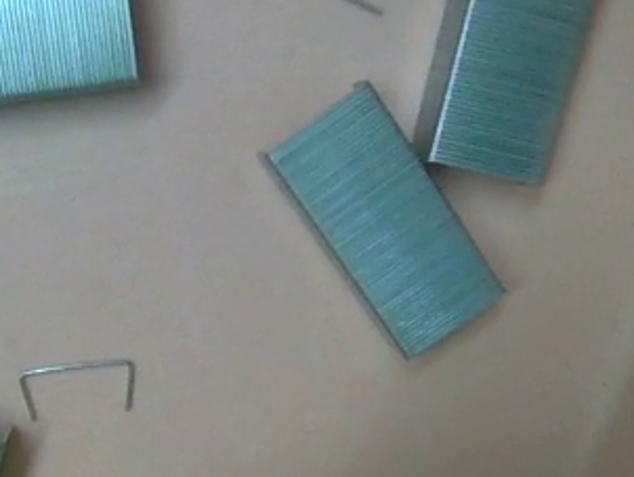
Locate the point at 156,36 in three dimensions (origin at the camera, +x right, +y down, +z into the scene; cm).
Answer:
(-1.7, -2.1, 8.6)

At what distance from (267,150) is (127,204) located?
0.016 meters

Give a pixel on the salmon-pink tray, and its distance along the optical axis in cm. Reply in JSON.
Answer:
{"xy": [196, 291], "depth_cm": 8.9}

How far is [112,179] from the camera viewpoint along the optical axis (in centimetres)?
8.6

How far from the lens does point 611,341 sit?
0.097 m

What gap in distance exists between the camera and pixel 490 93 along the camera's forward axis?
0.288 ft

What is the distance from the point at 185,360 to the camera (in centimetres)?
9.0

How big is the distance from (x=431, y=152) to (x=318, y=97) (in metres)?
0.013

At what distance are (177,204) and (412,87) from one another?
0.028 metres

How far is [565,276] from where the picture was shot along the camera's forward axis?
0.096 m

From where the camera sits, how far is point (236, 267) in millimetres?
90

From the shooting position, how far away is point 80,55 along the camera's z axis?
0.079 m

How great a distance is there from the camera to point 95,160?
8.6cm

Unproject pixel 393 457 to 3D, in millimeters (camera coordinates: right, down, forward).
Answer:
(9, 25, 95)
